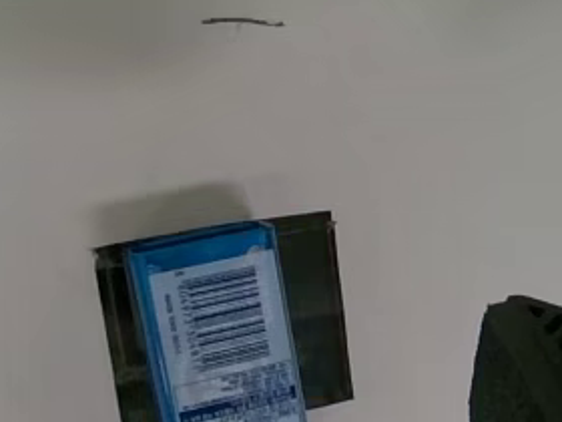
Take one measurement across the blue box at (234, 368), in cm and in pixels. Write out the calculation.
Physical span: about 3.8 cm
Opposite edges: (154, 385), (296, 356)
Apparent span = sqrt((296 - 154)^2 + (385 - 356)^2) = 145 px
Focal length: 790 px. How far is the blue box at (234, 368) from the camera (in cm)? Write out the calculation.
Depth = focal length * physical span / apparent span = 790 * 3.8 / 145 = 20.7 cm
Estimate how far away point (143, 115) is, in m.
0.21
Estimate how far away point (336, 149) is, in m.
0.23
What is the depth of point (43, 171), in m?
0.21
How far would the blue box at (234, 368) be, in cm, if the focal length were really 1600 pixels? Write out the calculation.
Depth = focal length * physical span / apparent span = 1600 * 3.8 / 145 = 41.9 cm
